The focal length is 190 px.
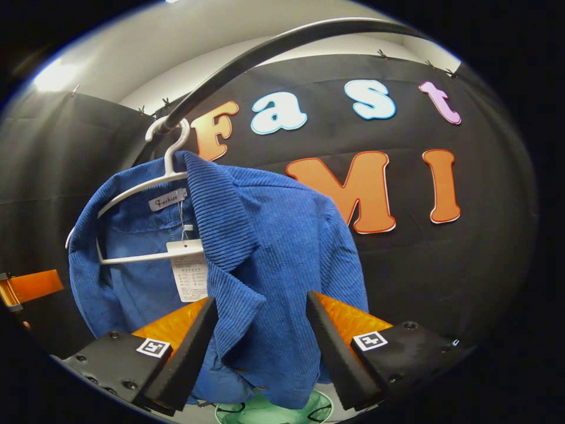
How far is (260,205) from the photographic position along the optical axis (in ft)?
0.649

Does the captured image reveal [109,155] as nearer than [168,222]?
No

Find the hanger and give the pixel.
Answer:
[170, 174]

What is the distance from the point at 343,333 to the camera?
0.081m

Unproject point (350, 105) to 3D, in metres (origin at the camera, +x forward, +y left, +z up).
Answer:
(0.611, -0.291, 0.481)

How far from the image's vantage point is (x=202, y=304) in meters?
0.120

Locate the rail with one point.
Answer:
(242, 59)

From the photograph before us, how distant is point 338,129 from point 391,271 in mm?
637

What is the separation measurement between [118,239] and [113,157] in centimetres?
91.4

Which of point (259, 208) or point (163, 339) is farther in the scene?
point (259, 208)

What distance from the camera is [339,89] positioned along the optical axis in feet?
2.012

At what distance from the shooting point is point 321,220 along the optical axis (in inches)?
7.72

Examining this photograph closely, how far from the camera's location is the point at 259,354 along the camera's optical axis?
20.1 centimetres

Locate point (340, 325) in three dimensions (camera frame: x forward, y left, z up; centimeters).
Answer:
(9.0, -3.8, -7.6)

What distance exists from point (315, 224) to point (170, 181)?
7.12 inches

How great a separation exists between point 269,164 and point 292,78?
49.6 cm

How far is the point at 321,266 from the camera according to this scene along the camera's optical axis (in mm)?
200

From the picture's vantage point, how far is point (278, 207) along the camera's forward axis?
0.196 metres

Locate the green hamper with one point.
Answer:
(266,413)

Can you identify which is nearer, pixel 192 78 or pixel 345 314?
pixel 345 314
